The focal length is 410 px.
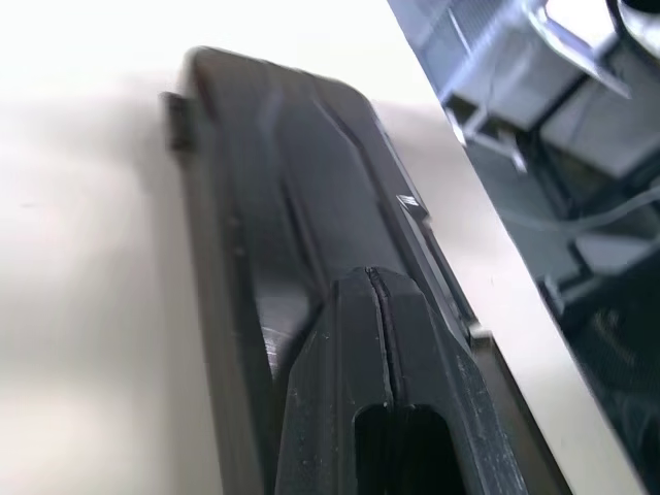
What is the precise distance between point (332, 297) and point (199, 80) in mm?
100

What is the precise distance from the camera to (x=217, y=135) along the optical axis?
124 millimetres

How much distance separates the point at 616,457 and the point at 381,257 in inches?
5.49

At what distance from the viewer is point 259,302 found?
92mm

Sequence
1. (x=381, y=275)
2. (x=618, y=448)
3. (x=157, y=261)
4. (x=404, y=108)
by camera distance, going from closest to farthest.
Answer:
(x=381, y=275) → (x=157, y=261) → (x=618, y=448) → (x=404, y=108)

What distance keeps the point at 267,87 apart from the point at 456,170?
13.6cm

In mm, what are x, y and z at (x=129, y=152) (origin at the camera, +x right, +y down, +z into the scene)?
(-70, -34, 140)

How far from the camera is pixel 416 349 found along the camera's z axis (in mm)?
63

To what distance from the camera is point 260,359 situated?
0.084 m

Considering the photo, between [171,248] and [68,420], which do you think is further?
[171,248]

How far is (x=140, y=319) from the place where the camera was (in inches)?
4.23

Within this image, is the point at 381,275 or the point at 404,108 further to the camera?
the point at 404,108

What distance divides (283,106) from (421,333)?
108 millimetres

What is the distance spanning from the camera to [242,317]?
0.090 meters

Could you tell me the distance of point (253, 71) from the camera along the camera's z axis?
15.2cm

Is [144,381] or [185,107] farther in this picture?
[185,107]

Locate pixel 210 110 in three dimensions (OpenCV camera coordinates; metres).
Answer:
(-0.039, -0.045, 0.130)

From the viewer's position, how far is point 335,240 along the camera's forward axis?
0.377ft

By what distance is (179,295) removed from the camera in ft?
0.381

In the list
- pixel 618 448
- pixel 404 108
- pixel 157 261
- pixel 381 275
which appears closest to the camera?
pixel 381 275

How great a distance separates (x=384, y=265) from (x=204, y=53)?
4.09 inches

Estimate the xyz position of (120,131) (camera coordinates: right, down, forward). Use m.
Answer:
(-0.075, -0.042, 0.143)

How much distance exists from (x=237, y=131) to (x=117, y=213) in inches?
1.77
